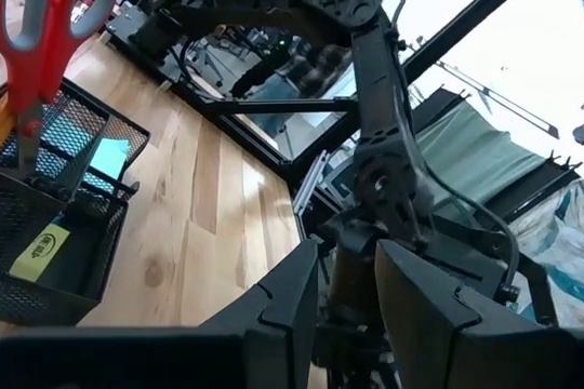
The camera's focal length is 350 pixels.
Tool tip up/down in camera frame to the scissors near (36,52) - Up
the scissors near (36,52) lateral side - Left
required lateral move for the organizer near (14,209) - Left
